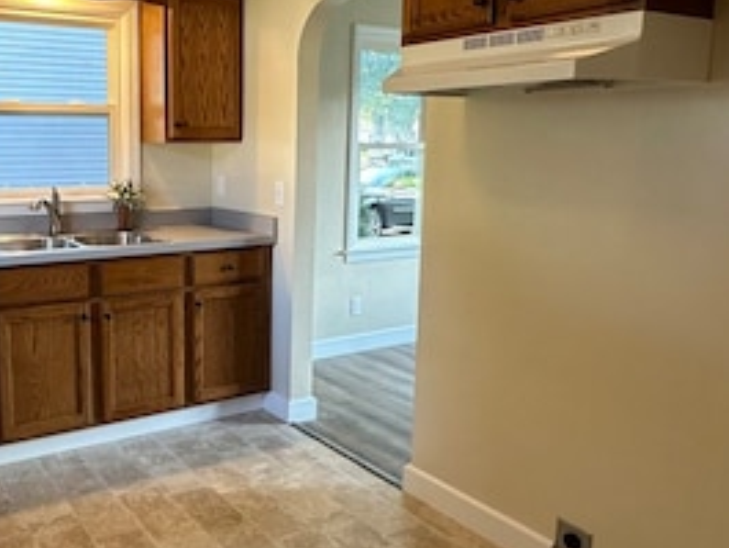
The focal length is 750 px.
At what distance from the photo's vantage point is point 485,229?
9.16 ft

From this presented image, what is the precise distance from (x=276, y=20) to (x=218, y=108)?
52cm

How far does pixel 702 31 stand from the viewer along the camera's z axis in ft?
7.03

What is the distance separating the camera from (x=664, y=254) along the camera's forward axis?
2335 millimetres

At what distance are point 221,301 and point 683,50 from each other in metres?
2.27

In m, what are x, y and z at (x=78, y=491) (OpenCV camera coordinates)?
(-1.18, 0.89, 2.92)

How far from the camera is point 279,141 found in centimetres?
370

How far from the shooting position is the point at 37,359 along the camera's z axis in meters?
3.07

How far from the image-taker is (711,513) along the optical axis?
233cm

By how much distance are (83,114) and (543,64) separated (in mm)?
2442

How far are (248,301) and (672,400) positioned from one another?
2.02 m

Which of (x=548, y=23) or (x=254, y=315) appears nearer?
(x=548, y=23)

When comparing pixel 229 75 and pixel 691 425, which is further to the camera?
pixel 229 75

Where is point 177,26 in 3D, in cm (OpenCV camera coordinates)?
(-94, -123, 358)

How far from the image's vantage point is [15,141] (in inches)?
134

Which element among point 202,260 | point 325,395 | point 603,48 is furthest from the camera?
point 325,395

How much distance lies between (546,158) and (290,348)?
1.71m

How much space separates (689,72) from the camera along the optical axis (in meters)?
2.14

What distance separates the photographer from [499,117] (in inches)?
106

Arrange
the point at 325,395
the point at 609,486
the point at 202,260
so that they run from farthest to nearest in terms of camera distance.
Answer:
1. the point at 325,395
2. the point at 202,260
3. the point at 609,486

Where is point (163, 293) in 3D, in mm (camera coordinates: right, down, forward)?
(-966, 90, 3438)

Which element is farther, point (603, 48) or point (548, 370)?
point (548, 370)

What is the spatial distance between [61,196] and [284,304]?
1.26 m
